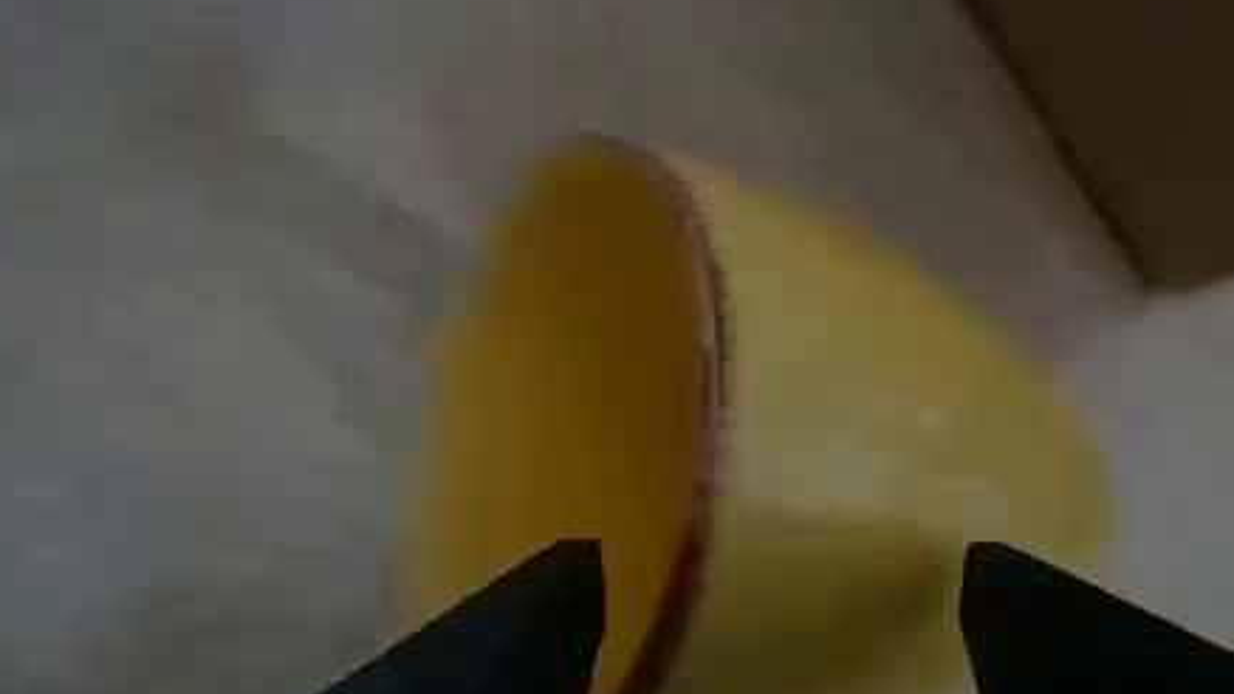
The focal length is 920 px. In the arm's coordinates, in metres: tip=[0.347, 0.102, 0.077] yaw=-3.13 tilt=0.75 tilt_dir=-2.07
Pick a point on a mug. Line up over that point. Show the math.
Mug: pixel (834, 500)
Spot straight below the gripper: (782, 576)
Offset right in the picture ≈ 0.000 m
Offset up in the picture ≈ 0.007 m
Picture right, in the arm's axes = (cos(yaw), sin(yaw)) = (cos(-3.13), sin(-3.13)) = (-1.000, -0.012)
Picture up, in the arm's axes = (-sin(yaw), cos(yaw)) = (0.012, -1.000)
Move = offset right × picture right + offset up × picture up = 0.000 × (-1.000, -0.012) + 0.007 × (0.012, -1.000) = (0.000, -0.007) m
Goal = tip + move = (0.347, 0.102) + (0.000, -0.007) = (0.347, 0.095) m
Length of the move = √(0.000² + (-0.007)²) = 0.007 m
Already lined up (within 0.02 m)? 0.007 < 0.02, so yes
